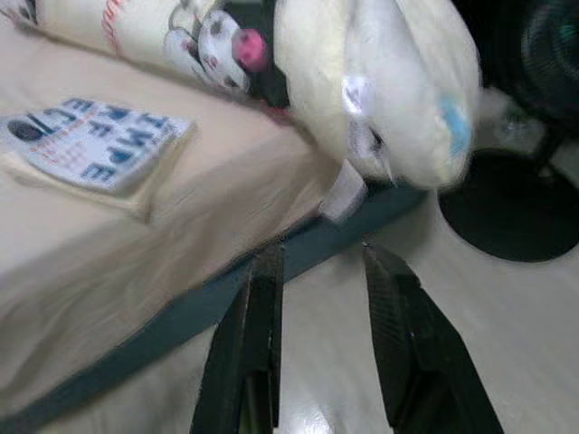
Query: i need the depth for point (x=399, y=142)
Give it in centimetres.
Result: Its depth is about 43.7 cm.
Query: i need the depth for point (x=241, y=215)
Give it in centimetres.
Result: Its depth is about 54.2 cm.
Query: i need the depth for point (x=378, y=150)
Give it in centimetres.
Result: Its depth is about 44.9 cm.
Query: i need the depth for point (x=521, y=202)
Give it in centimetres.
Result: Its depth is about 94.0 cm.
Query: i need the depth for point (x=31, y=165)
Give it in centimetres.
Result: Its depth is about 44.1 cm.
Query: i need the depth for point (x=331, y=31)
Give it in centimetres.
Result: Its depth is about 42.9 cm.
